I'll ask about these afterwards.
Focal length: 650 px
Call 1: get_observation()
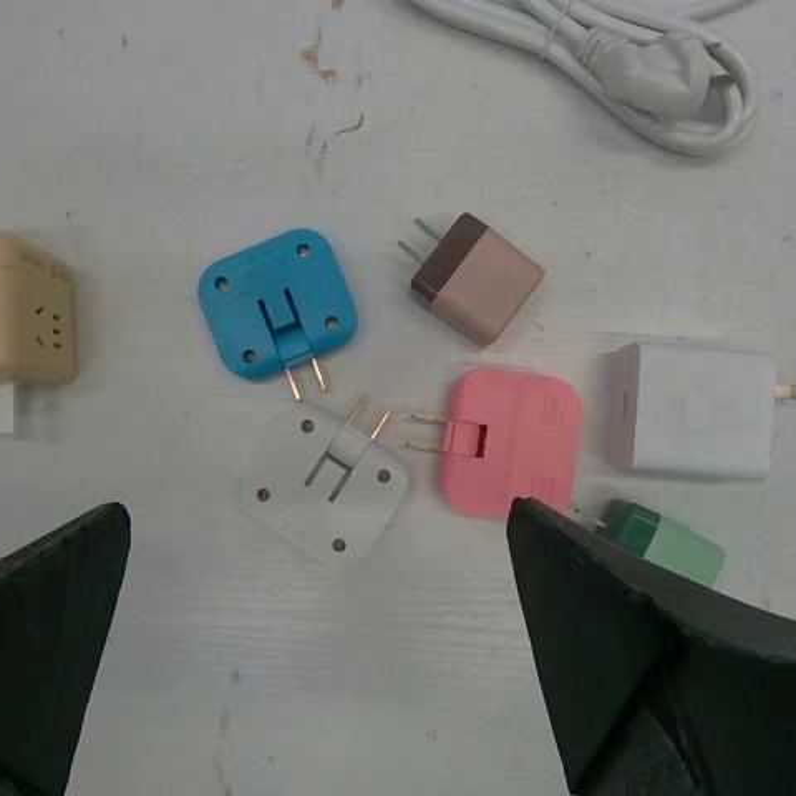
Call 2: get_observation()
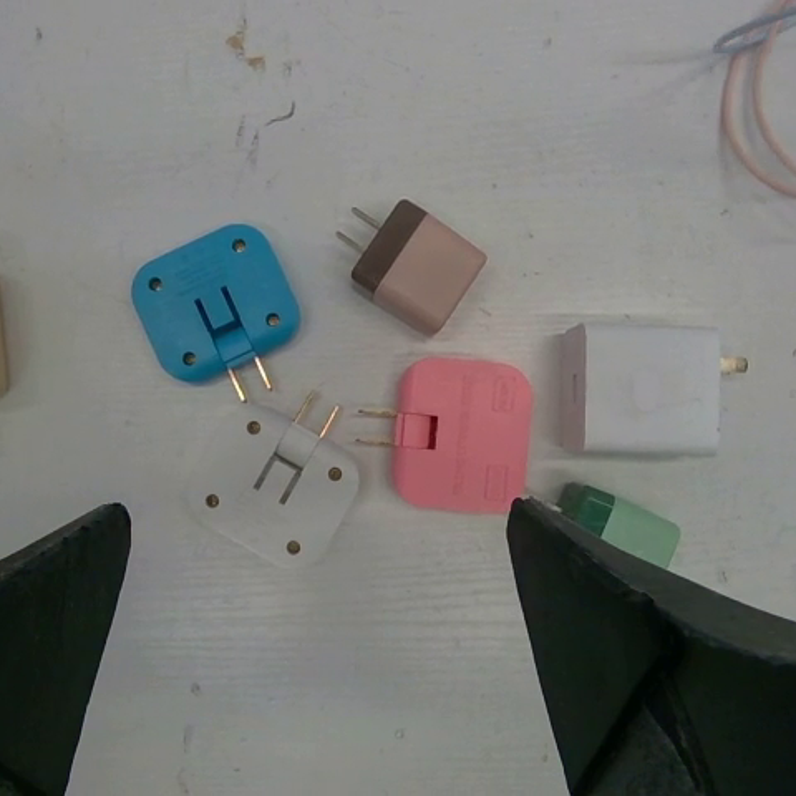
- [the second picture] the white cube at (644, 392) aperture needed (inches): 2.4
